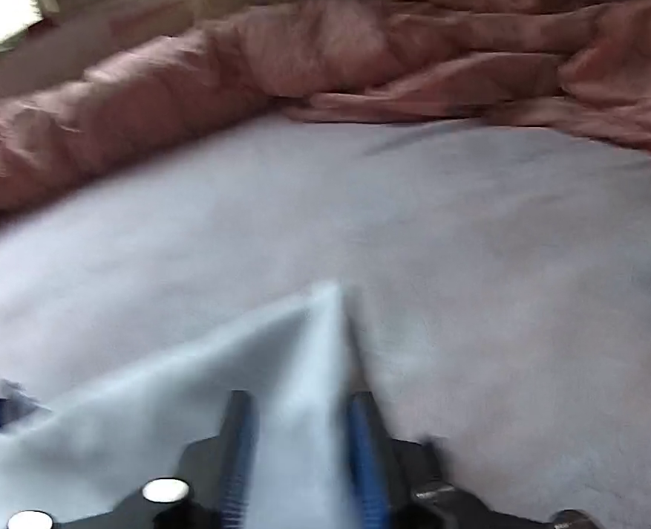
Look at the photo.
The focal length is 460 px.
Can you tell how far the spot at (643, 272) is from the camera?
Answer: 248 mm
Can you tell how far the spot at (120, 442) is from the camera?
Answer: 173 mm
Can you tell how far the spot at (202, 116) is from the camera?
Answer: 780 mm
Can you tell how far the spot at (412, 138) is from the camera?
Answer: 528 mm
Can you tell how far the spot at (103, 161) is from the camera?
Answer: 742 mm
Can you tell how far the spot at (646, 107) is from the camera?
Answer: 400 mm
